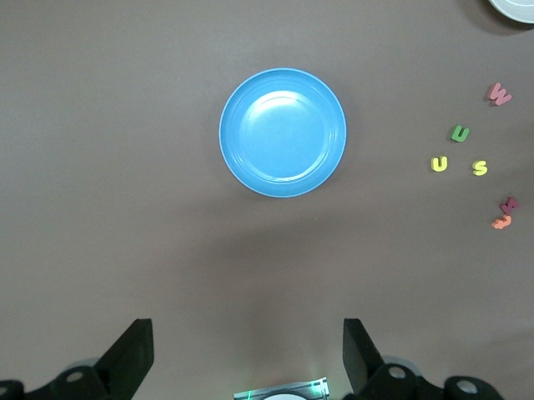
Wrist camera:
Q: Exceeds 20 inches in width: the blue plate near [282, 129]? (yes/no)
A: No.
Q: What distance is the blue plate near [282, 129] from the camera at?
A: About 20.3 inches.
